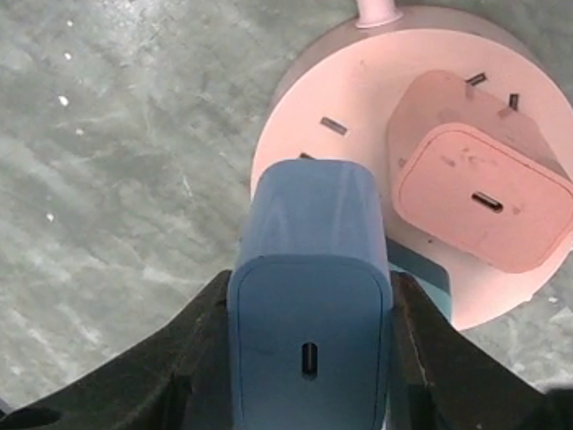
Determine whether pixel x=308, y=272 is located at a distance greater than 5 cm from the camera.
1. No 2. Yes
2
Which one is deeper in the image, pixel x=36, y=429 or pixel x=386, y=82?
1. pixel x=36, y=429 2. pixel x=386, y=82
2
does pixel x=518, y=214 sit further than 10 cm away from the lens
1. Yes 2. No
1
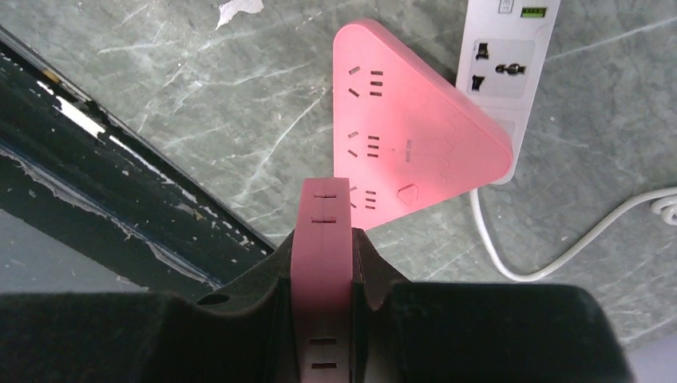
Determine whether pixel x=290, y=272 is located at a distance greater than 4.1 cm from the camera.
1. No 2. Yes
2
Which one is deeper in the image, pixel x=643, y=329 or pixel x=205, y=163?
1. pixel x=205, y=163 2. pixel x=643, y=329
2
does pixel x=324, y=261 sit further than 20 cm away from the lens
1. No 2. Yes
1
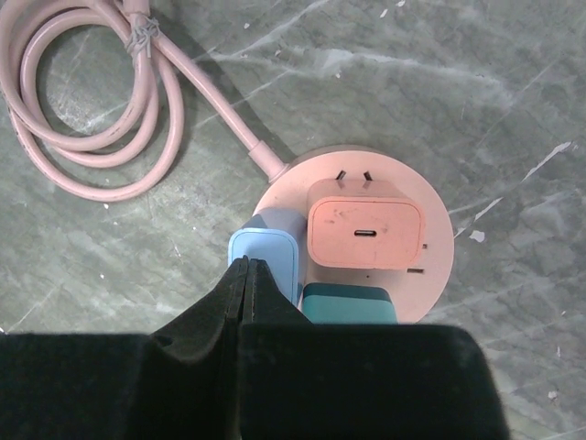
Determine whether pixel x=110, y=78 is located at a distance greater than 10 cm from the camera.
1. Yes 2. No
1
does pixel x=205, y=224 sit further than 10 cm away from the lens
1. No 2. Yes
2
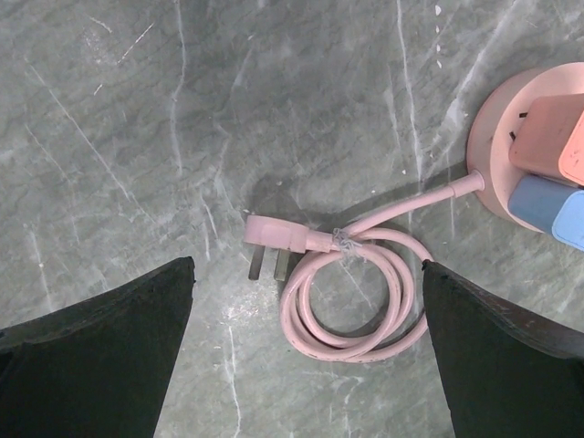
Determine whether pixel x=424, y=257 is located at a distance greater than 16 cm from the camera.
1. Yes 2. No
1
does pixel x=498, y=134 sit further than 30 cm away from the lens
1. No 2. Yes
1
